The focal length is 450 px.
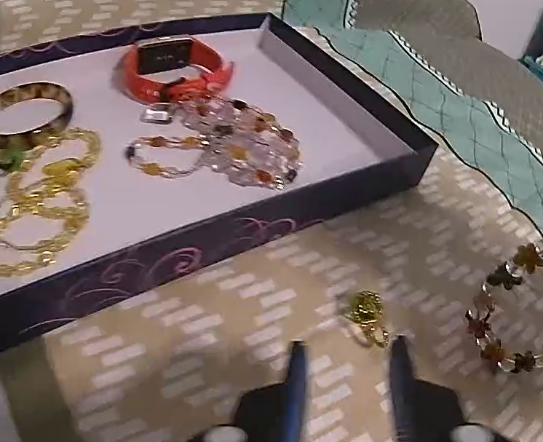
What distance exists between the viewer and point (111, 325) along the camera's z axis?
0.165 meters

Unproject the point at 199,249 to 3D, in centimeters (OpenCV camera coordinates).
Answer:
(-2.9, 1.1, 17.7)

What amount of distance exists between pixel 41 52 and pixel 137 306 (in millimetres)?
191

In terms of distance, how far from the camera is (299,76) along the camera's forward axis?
0.317 meters

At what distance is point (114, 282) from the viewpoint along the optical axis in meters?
0.160

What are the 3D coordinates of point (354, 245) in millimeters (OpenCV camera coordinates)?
(40, 12, 216)

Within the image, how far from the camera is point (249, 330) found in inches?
6.84

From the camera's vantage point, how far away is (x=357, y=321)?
0.605 ft

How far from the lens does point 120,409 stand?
0.142 meters

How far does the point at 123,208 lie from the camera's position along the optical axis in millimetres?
204

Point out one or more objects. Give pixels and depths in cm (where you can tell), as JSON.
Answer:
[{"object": "beige patterned cloth", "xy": [273, 309], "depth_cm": 18.3}, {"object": "dark blue box", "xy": [229, 243], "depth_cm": 18.7}, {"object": "orange watch", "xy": [175, 68], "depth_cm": 29.8}, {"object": "brown bangle", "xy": [25, 116]}, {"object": "brown-and-clear bead bracelet", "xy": [535, 316]}, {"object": "small gold-green ring", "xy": [369, 316]}]

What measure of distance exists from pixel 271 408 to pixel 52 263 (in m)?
0.130

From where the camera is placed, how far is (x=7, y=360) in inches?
5.66

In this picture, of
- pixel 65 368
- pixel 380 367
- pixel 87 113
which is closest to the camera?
pixel 65 368

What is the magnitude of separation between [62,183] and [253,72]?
167 mm

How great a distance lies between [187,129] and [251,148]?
0.047 m

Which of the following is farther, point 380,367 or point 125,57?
point 125,57
